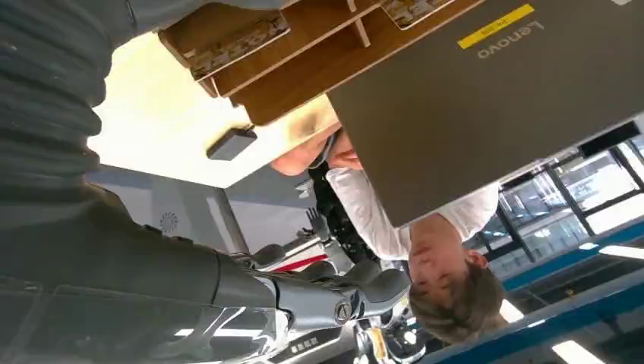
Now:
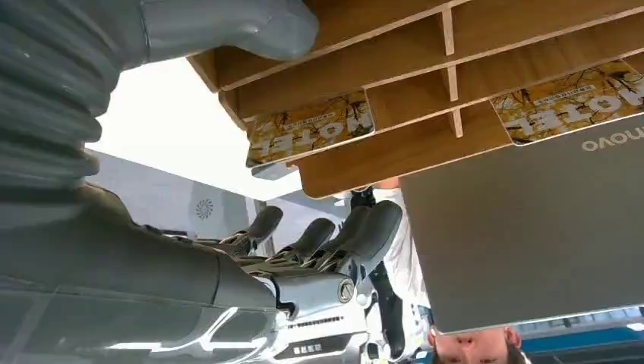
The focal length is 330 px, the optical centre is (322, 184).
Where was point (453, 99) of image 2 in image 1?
[352, 10]
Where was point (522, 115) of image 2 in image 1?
[404, 9]
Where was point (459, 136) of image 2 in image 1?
[367, 45]
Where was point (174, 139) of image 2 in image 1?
[123, 128]
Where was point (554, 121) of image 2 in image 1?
[426, 6]
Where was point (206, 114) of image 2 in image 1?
[149, 95]
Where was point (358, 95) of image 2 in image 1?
[276, 15]
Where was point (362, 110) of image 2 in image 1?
[279, 22]
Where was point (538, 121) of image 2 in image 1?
[415, 9]
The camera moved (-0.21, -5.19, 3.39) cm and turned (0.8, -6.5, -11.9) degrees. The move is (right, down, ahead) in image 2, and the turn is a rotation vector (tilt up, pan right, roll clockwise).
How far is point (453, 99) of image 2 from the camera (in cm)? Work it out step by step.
Match in image 1: (352, 10)
Lens distortion: small
Corrected for the turn = (352, 10) rotated by (-0.8, 6.5, 11.9) degrees = (425, 26)
Parallax in y = 26 − 99 = -73 px
Pixels from centre = 26 − 184 = -158 px
Depth = (focal length × move down − pixels from centre × move ahead) ÷ parallax = (330 × (-5.19) − (-158) × 3.39) ÷ (-73) = (-1712.7 − (-535.62)) ÷ (-73) = -1177.08 ÷ (-73) = 16.1 cm
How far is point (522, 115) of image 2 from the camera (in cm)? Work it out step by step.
Match in image 1: (404, 9)
Lens distortion: small
Corrected for the turn = (404, 9) rotated by (-0.8, 6.5, 11.9) degrees = (480, 33)
Parallax in y = 33 − 115 = -82 px
Pixels from centre = 33 − 184 = -151 px
Depth = (focal length × move down − pixels from centre × move ahead) ÷ parallax = (330 × (-5.19) − (-151) × 3.39) ÷ (-82) = (-1712.7 − (-511.89)) ÷ (-82) = -1200.81 ÷ (-82) = 14.6 cm
